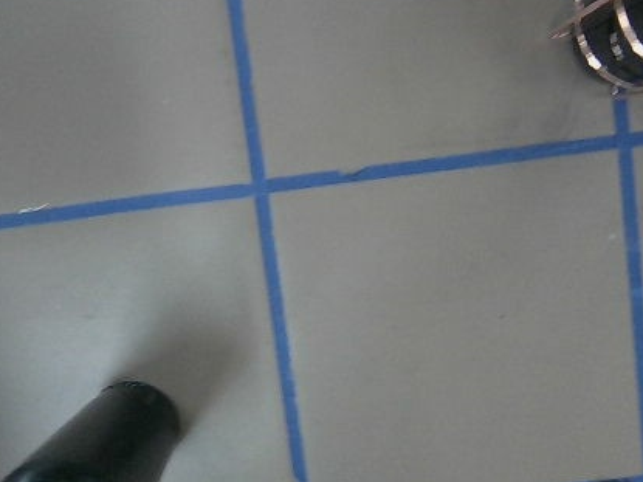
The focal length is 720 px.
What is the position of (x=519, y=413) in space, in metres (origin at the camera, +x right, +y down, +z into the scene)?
(0.137, 0.119, 0.497)

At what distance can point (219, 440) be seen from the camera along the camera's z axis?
502 millimetres

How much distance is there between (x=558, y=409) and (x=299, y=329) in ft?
0.61

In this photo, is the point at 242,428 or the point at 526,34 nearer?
the point at 526,34

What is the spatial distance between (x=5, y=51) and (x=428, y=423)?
380mm

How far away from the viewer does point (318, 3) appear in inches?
18.35

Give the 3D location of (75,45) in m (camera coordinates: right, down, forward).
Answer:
(-0.163, -0.129, 0.471)

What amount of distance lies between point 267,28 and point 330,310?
19.3cm

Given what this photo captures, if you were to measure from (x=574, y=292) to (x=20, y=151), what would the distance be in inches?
15.16

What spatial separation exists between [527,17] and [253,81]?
18.4 centimetres

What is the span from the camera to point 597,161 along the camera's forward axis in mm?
476

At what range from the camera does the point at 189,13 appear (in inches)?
18.41

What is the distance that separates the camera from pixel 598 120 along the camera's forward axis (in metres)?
0.47

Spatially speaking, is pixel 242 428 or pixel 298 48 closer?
pixel 298 48

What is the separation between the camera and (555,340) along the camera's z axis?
19.32 inches

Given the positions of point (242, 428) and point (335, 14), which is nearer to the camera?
point (335, 14)

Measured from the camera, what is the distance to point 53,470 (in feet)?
1.17

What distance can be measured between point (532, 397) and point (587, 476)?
0.229ft

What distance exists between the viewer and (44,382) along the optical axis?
0.50 metres

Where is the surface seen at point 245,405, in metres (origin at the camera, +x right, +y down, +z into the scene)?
(-0.053, 0.114, 0.499)

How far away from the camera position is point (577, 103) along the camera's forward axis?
47.2cm
